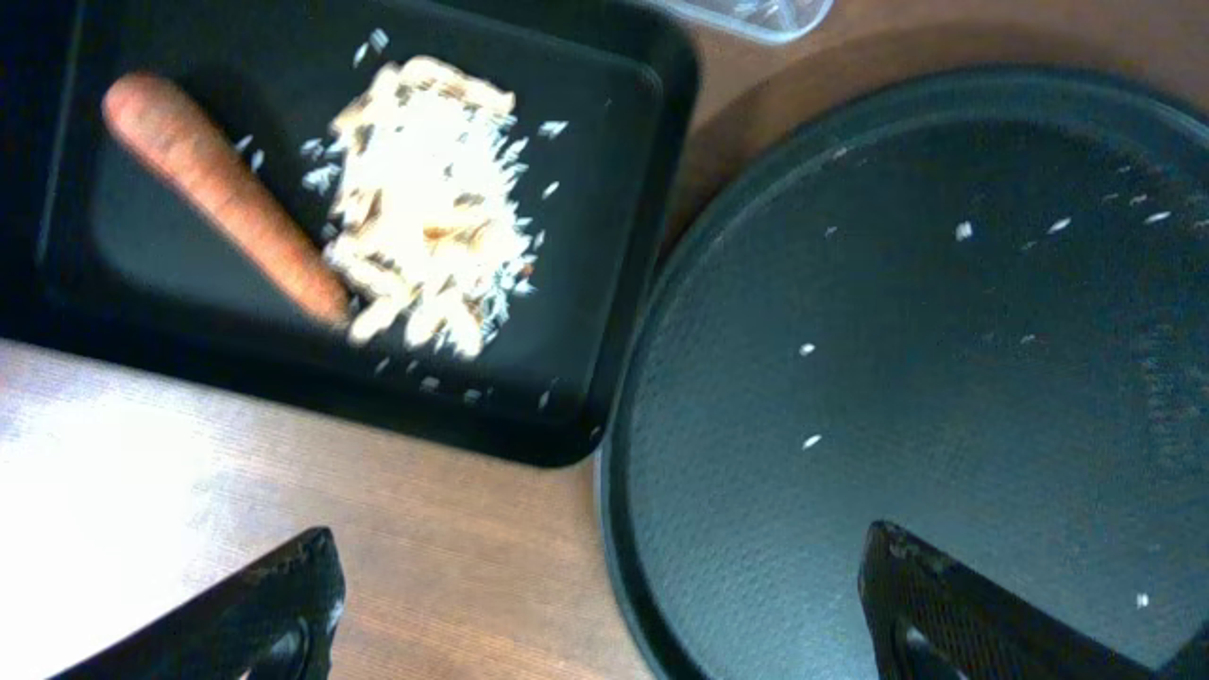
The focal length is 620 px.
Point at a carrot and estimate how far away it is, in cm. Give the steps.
Position in the image: (161, 125)
Edges: (211, 221), (255, 177)
Size in pixels = sqrt((255 - 211)^2 + (221 - 177)^2) = 62 px
True size: about 2.5 cm
Distance = focal length * true size / size in pixels = 620 * 2.5 / 62 = 25.0 cm
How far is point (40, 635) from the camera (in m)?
0.288
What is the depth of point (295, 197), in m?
0.268
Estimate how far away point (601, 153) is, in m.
0.274
